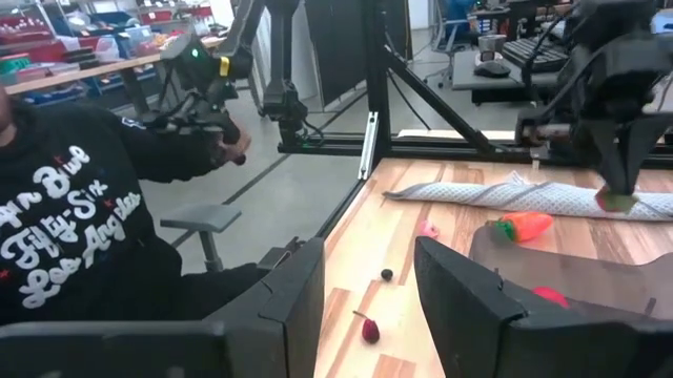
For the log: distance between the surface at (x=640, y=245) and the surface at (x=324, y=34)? 366.5 cm
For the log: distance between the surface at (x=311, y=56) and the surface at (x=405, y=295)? 379.8 cm
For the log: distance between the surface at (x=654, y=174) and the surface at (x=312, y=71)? 373.0 cm
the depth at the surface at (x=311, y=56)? 381.9 cm
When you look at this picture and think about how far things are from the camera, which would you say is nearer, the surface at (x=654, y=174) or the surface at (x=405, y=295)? the surface at (x=405, y=295)
